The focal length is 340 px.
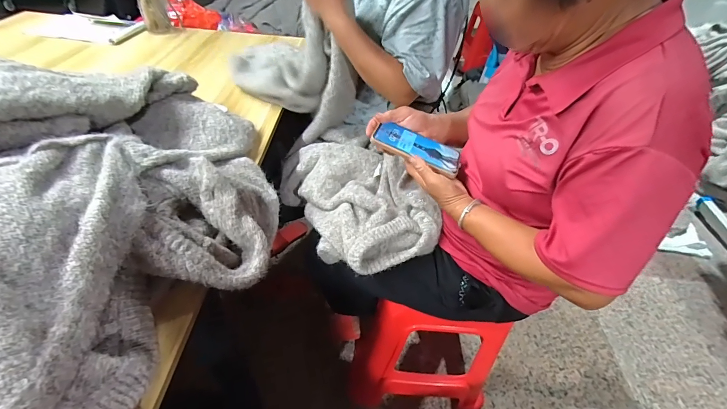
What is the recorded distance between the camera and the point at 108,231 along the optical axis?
1.264ft

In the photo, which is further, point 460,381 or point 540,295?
point 460,381

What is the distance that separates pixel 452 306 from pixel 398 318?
0.645 feet

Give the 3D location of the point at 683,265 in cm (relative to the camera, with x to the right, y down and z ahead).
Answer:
(138.3, 26.5, 145.0)

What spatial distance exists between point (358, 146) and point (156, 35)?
820mm

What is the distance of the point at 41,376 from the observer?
28.0 cm

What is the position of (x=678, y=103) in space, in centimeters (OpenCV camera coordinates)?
(32.5, -10.4, 34.7)

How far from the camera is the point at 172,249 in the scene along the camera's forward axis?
1.404ft

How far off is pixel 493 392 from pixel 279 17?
7.284 feet

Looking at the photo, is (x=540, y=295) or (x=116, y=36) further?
(x=116, y=36)

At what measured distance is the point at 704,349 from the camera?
1.190 metres

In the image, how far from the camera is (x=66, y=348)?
0.312m

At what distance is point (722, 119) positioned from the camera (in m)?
1.767

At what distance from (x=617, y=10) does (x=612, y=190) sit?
21.5 centimetres

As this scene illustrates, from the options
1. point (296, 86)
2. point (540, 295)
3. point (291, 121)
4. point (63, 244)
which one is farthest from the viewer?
point (291, 121)

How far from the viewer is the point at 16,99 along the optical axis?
1.394 ft

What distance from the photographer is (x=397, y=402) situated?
101.1 cm

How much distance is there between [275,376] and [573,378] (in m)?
0.957

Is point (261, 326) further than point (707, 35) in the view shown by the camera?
No

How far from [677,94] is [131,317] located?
2.157 ft

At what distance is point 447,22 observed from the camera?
0.691 metres

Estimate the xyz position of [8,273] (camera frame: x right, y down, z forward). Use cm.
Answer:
(-34.0, 6.6, 32.1)

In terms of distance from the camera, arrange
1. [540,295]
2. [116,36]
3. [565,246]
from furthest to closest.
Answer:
[116,36] → [540,295] → [565,246]
